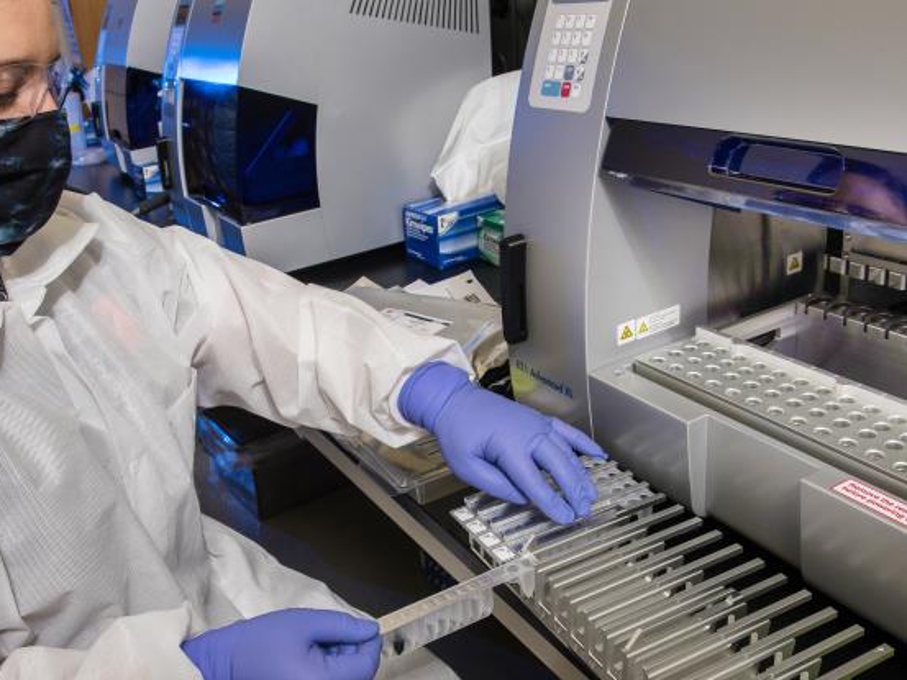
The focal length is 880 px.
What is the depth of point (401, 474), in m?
1.130
